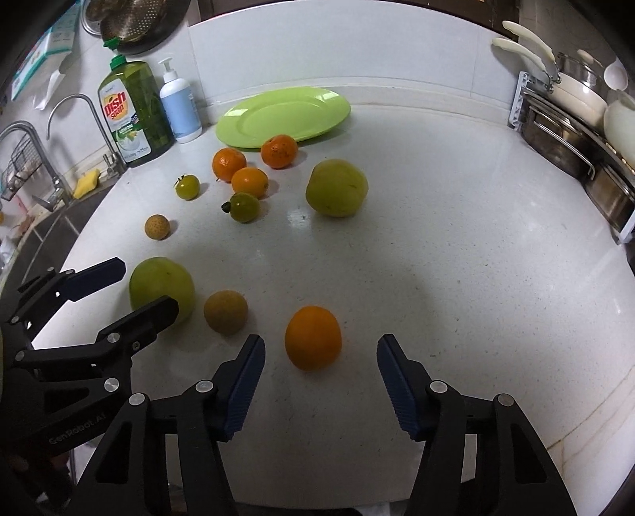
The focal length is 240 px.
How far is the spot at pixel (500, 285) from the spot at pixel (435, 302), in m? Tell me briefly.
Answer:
Somewhere around 0.065 meters.
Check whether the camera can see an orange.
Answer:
Yes.
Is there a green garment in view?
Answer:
No.
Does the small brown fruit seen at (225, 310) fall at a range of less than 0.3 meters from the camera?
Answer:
Yes.
